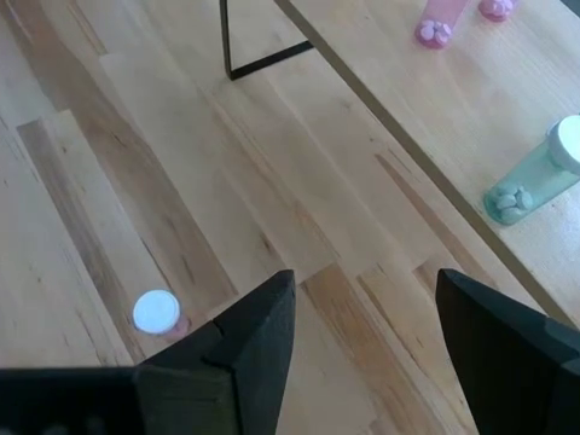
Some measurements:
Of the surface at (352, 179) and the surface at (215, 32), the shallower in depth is the surface at (352, 179).
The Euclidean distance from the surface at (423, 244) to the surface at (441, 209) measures 44 mm.
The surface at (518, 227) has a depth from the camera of 194 mm.
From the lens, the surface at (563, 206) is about 202 mm away.
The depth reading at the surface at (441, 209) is 367 mm.
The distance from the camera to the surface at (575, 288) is 182 mm.
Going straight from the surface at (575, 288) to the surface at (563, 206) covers 48 mm.
